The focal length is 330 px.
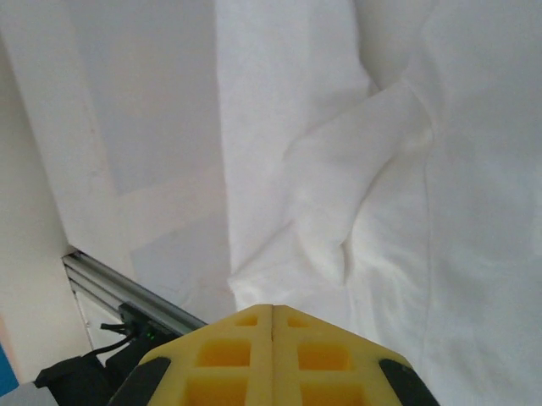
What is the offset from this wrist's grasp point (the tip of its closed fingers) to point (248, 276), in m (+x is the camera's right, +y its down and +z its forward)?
(-0.018, 0.025, 0.172)

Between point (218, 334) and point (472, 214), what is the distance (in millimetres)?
131

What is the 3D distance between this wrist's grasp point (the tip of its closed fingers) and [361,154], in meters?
0.111

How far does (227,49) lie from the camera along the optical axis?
20.8 centimetres

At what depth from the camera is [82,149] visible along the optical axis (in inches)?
15.55

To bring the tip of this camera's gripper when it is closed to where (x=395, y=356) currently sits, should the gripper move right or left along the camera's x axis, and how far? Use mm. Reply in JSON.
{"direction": "right", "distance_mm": 24}

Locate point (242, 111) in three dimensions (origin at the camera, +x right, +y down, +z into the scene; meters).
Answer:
(-0.017, -0.060, 0.217)

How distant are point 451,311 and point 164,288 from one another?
29.6 centimetres

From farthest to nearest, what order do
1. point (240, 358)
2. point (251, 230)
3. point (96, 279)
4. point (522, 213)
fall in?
point (96, 279) → point (251, 230) → point (522, 213) → point (240, 358)

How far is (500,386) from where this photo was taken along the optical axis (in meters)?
0.168

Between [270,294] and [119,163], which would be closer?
[270,294]

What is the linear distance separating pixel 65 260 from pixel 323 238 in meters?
0.563

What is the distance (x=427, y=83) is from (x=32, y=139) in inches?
22.98

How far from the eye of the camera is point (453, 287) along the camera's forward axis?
166 millimetres

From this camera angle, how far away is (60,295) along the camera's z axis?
23.97 inches

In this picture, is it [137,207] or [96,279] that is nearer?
[137,207]

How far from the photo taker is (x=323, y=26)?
0.165 m

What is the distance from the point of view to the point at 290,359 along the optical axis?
0.212 feet

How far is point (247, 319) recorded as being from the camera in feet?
0.270

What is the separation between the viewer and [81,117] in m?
0.370

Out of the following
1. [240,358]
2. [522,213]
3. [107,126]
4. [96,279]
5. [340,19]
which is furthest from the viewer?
[96,279]

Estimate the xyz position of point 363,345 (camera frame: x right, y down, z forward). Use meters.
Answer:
(0.020, 0.030, 0.069)

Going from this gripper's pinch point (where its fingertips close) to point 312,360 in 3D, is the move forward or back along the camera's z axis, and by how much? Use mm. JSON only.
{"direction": "back", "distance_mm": 21}

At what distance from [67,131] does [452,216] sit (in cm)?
43.1

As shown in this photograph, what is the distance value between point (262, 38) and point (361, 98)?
0.070m

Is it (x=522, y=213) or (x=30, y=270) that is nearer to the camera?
(x=522, y=213)

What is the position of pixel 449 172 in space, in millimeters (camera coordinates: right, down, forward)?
(82, -14, 151)
